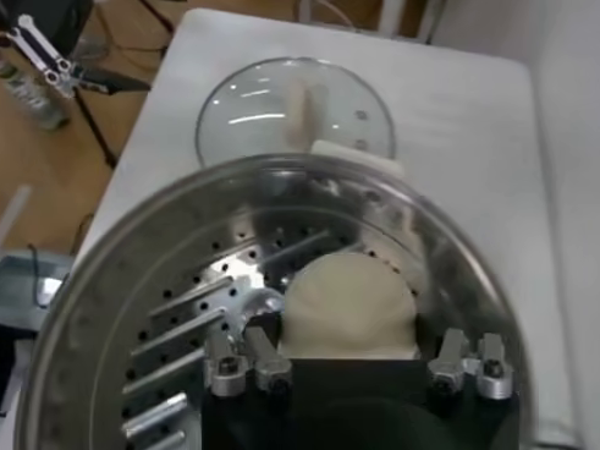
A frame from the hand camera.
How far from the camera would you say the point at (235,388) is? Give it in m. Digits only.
0.144
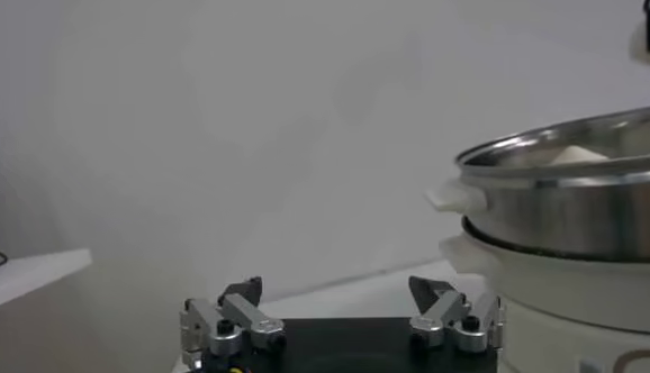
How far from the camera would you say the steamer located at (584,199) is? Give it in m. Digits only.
0.254
